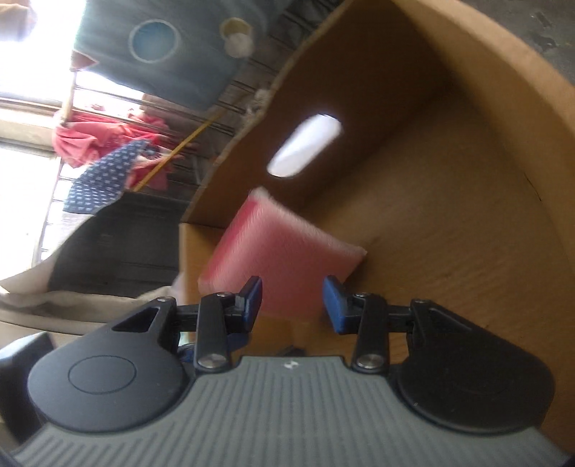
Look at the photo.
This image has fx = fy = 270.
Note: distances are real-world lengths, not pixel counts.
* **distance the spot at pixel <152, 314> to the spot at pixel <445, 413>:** 9 centimetres
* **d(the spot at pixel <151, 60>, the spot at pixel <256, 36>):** 47 centimetres
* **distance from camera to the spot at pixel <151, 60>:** 90 centimetres
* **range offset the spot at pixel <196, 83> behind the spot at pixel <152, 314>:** 99 centimetres
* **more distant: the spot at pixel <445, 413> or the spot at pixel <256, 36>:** the spot at pixel <256, 36>
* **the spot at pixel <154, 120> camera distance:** 131 centimetres
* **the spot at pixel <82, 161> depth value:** 114 centimetres
